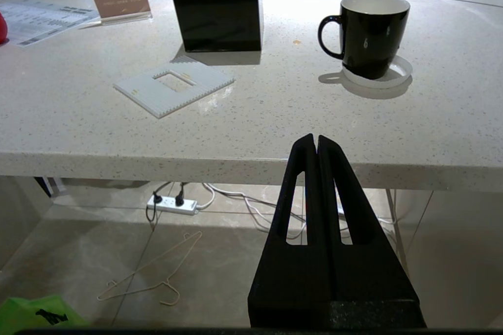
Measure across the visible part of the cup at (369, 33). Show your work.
True size ~ 11.1 cm
Edge pixels: (324, 18), (400, 43)
Apparent size = sqrt((400 - 324)**2 + (43 - 18)**2) = 80 px
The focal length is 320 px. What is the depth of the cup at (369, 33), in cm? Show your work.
Depth = focal length * true size / apparent size = 320 * 11.1 / 80 = 44.4 cm
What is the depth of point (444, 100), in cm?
43.2
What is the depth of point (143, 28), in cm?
64.1
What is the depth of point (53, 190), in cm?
146.9
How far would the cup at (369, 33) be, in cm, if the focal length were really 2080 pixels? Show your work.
Depth = focal length * true size / apparent size = 2080 * 11.1 / 80 = 288.6 cm
